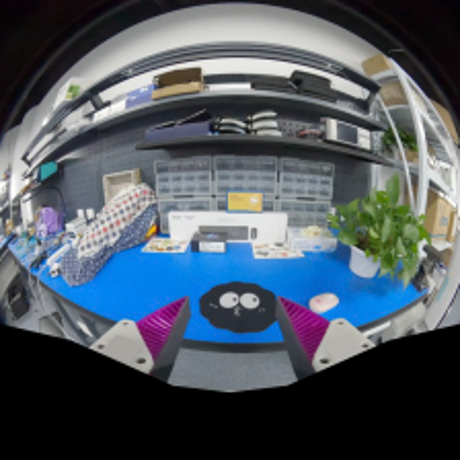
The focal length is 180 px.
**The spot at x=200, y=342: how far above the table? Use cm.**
0

